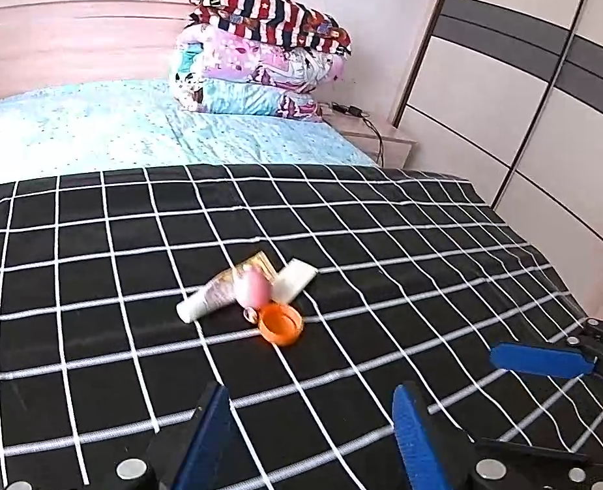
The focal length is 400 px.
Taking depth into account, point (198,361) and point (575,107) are 76 inches apart.
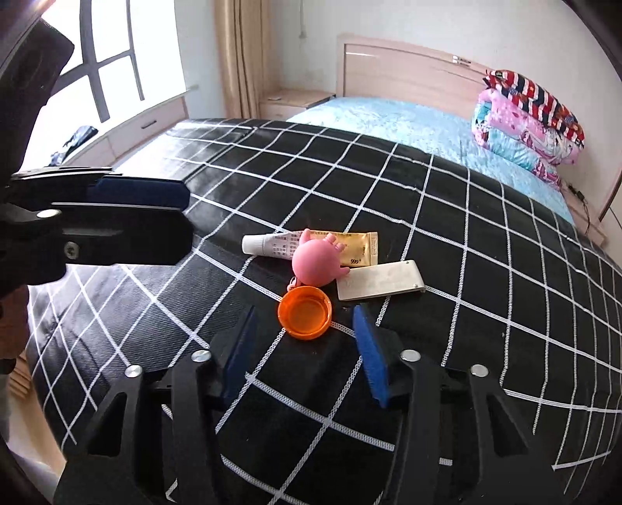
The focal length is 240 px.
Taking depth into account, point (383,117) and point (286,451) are 54 inches apart.
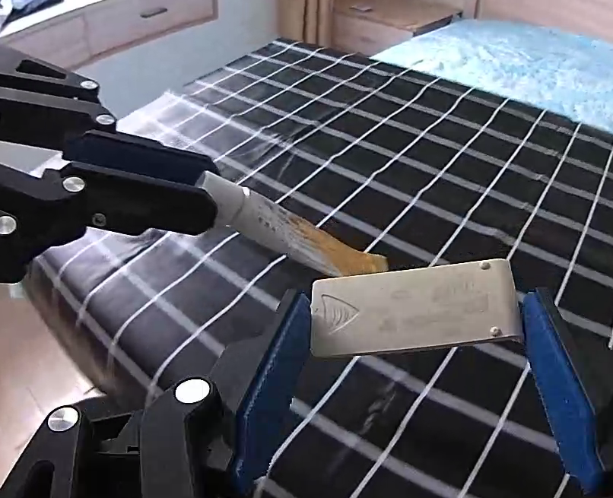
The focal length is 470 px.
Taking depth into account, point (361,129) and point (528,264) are 9 inches apart.
